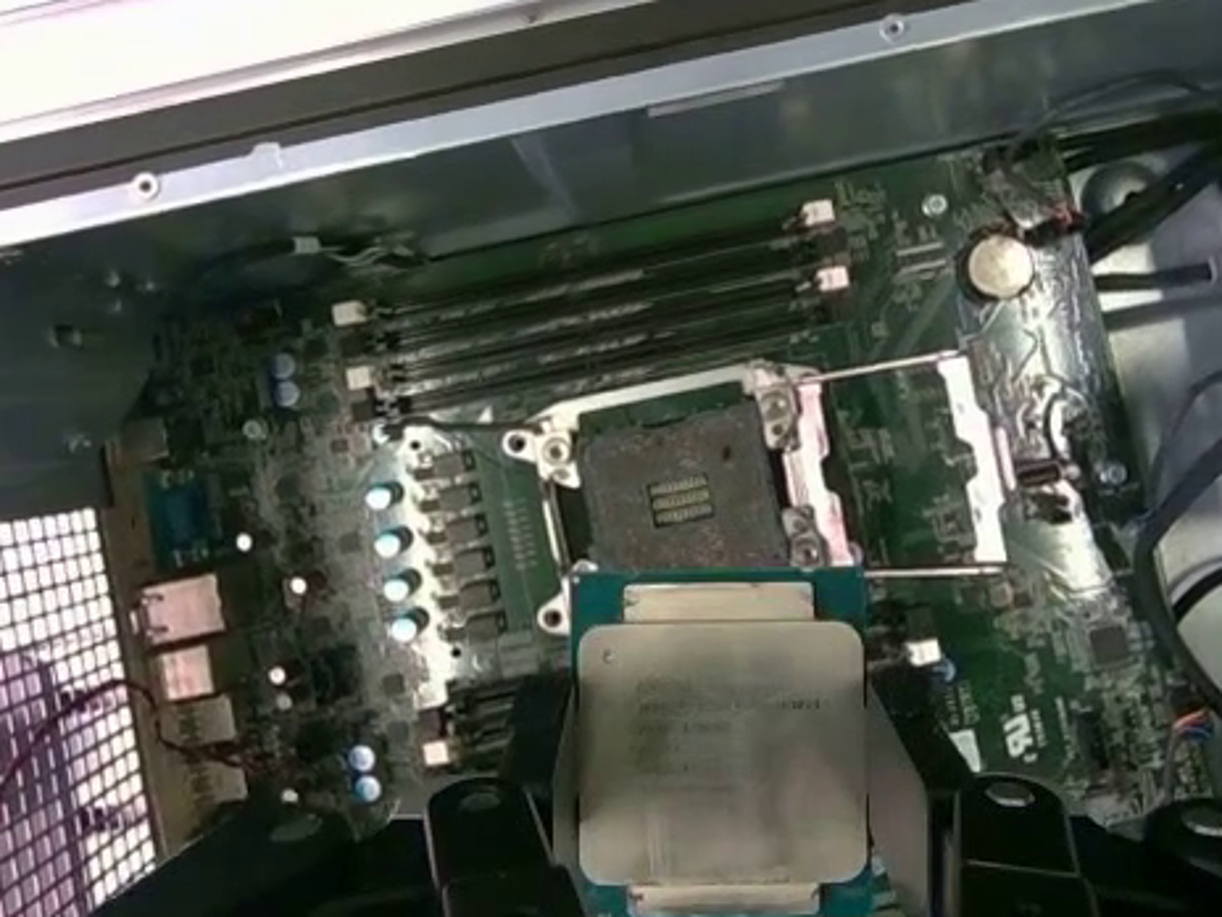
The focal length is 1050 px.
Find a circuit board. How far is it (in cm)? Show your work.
Location: (362, 478)
Opposite edges: (212, 653), (1128, 467)
Apparent span = sqrt((1128 - 212)**2 + (653 - 467)**2) = 935 px
Actual span ~ 28.7 cm
Depth = focal length * actual span / apparent span = 1050 * 28.7 / 935 = 32.2 cm
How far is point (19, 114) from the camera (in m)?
0.37
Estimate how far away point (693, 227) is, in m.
0.33
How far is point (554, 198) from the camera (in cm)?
29.8
